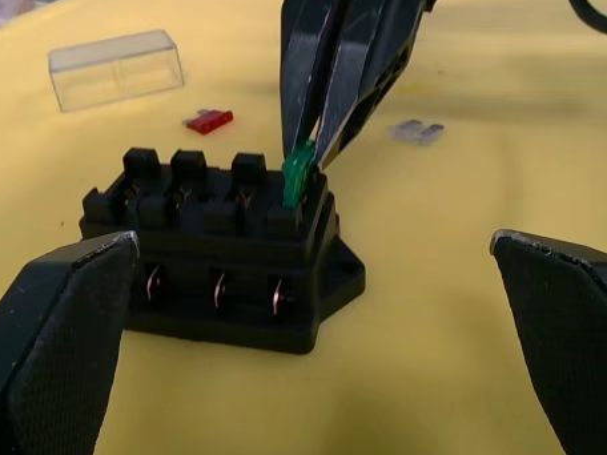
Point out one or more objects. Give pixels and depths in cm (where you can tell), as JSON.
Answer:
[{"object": "green fuse", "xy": [298, 174], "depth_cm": 13.0}, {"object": "grey fuse", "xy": [417, 132], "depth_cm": 21.8}, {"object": "red fuse", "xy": [209, 121], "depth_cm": 23.6}, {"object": "clear cover", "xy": [115, 67]}]

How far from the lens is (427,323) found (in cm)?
13.4

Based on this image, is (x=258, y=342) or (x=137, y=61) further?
(x=137, y=61)

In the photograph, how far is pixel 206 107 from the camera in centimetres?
26.0

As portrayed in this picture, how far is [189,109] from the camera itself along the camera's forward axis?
0.261 m

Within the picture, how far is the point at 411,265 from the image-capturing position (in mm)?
151

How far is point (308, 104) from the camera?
129mm

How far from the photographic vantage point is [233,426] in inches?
4.47

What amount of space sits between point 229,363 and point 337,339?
27 millimetres

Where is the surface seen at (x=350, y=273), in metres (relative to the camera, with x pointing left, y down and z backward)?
(-0.012, 0.012, -0.145)

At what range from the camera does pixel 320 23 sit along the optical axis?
0.125 meters

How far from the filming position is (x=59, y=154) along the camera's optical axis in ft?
0.750

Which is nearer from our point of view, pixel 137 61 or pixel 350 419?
pixel 350 419

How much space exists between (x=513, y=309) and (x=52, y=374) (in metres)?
0.077

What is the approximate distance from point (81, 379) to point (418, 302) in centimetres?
9.2

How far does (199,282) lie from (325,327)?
1.35 inches

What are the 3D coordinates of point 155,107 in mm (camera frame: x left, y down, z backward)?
(78, -63, -266)

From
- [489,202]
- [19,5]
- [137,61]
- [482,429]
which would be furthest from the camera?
[19,5]
